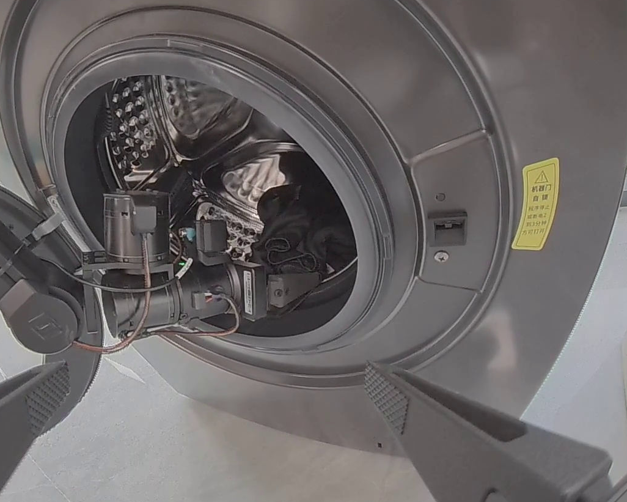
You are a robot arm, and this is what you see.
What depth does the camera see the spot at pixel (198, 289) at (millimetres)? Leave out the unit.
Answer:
259
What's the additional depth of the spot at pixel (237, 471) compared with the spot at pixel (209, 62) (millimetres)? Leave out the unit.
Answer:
371
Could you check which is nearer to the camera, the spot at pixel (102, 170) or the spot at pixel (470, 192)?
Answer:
spot at pixel (470, 192)
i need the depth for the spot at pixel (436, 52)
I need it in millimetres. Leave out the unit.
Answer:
121
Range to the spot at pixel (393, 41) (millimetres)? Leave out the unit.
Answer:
122
